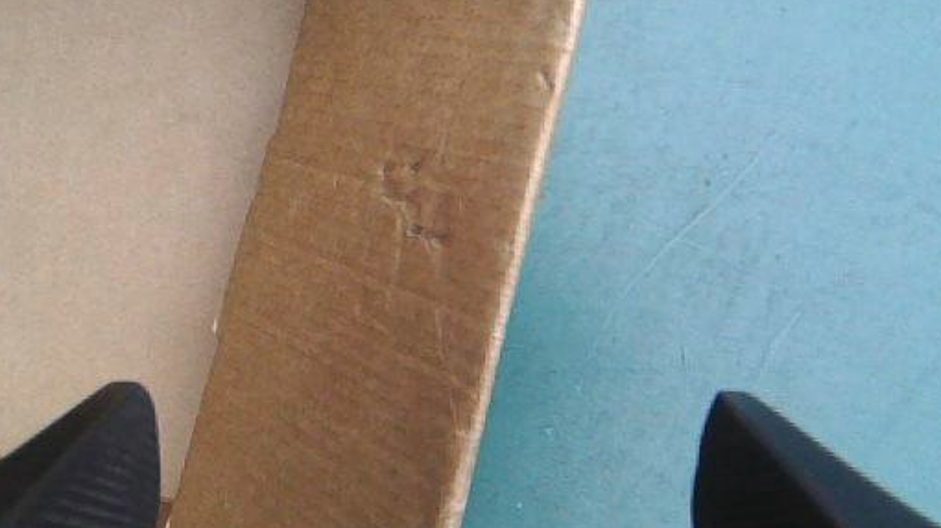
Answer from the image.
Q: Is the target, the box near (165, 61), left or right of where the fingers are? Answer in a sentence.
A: Relative to the gripper, the box is on the left.
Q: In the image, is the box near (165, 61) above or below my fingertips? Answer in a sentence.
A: In the image, the box near (165, 61) is above the fingertips.
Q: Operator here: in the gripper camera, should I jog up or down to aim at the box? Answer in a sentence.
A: In the wrist camera image, pointing straight at the box requires the gripper to move up.
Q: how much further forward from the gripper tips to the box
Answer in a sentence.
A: In the pointing direction, the distance still to close between the jaws and the box is 183 mm.
